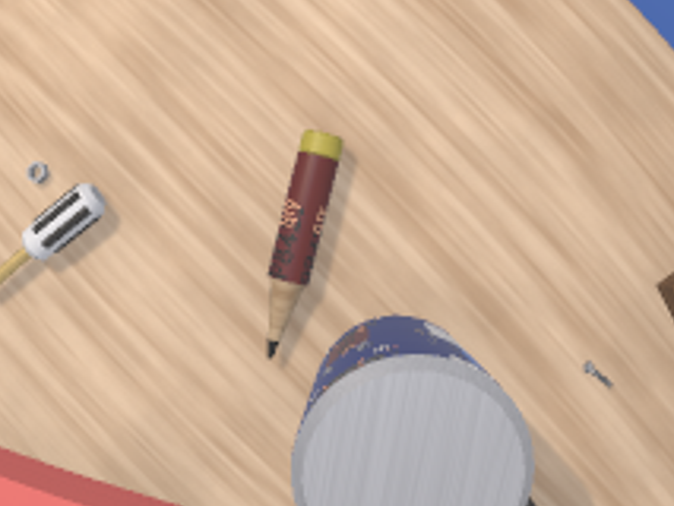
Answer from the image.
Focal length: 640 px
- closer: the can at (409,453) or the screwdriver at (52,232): can
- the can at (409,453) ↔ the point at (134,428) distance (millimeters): 168
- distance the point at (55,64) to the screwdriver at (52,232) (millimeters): 86
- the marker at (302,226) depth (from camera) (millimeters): 269
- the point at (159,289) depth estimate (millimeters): 291
